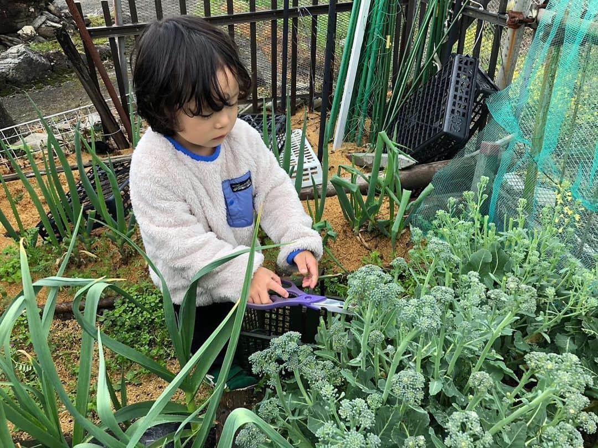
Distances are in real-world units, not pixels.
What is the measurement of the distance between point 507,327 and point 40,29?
5726 mm

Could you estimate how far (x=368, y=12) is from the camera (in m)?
3.01

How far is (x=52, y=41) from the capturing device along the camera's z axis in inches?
199

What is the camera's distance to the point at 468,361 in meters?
1.08

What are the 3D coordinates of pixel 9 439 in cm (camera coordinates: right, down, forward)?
(-50, 38, 82)

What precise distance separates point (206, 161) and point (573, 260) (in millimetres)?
1016

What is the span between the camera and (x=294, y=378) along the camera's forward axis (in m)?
1.16

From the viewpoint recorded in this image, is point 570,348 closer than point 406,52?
Yes

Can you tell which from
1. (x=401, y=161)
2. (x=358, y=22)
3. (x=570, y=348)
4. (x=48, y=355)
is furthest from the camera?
(x=358, y=22)

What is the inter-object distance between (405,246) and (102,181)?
5.04 ft

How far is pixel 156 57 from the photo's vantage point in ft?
3.77

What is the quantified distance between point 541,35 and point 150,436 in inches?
67.2

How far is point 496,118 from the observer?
176cm

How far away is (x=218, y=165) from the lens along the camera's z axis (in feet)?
4.51

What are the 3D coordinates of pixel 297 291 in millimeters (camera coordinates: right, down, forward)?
(-4, 183, 1275)

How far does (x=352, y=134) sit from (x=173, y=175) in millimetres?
2268

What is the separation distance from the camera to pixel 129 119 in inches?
119

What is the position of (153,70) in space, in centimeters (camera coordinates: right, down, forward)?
(-35, -37, 115)

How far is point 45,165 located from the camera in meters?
1.84

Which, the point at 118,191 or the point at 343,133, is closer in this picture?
the point at 118,191

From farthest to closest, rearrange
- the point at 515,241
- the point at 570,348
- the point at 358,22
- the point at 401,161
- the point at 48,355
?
1. the point at 358,22
2. the point at 401,161
3. the point at 515,241
4. the point at 570,348
5. the point at 48,355

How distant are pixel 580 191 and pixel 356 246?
0.93m

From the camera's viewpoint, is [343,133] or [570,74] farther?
[343,133]
